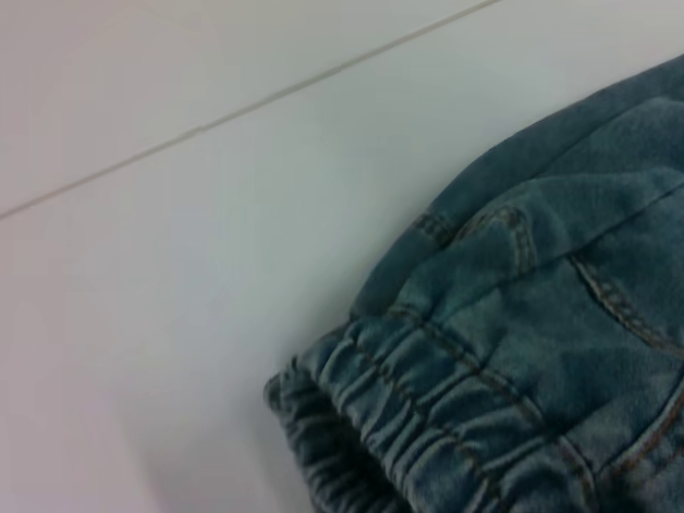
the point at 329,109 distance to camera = 0.314 m
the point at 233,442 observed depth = 0.228 m
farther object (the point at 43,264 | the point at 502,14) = the point at 502,14
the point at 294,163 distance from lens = 0.296 m
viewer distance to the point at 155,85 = 0.325 m
